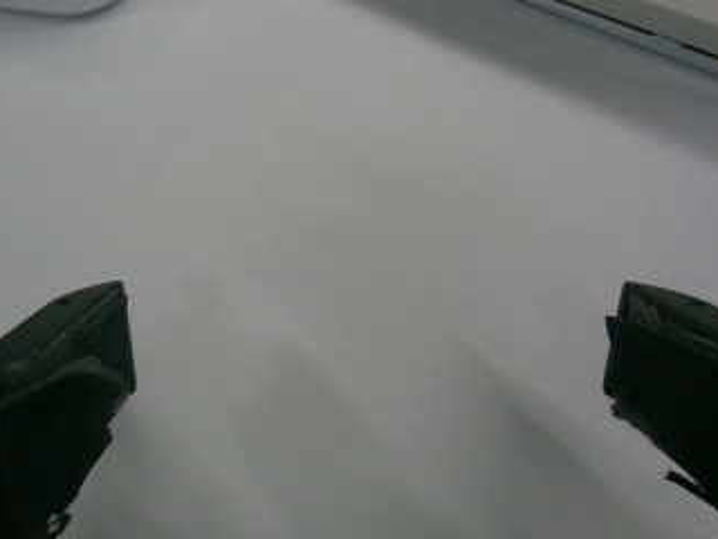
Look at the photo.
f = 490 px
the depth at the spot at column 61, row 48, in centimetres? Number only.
20.1
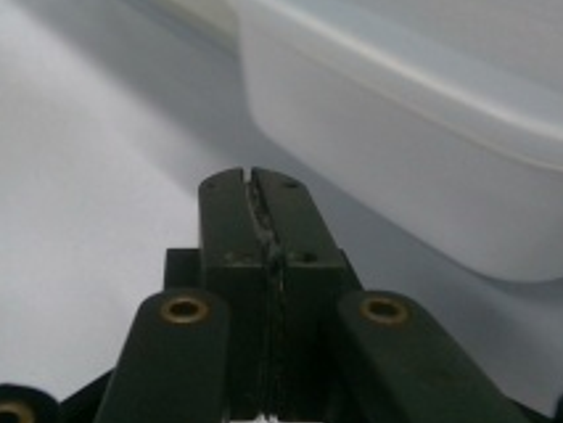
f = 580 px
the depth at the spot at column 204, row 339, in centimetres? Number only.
6.6
